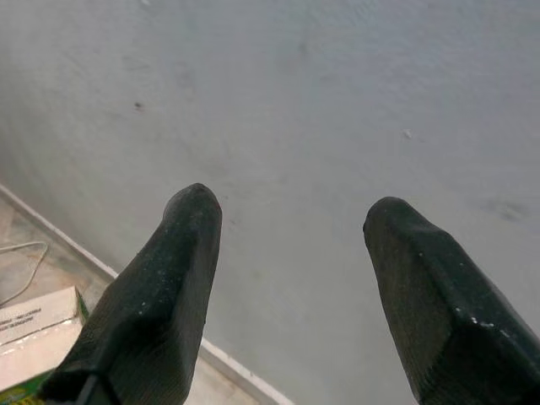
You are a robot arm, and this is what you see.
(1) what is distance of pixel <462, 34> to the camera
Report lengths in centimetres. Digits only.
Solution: 19.4
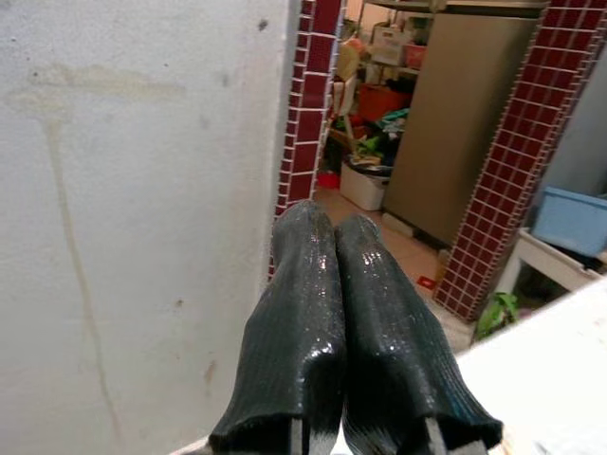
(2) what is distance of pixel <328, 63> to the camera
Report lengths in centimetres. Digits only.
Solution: 53.7
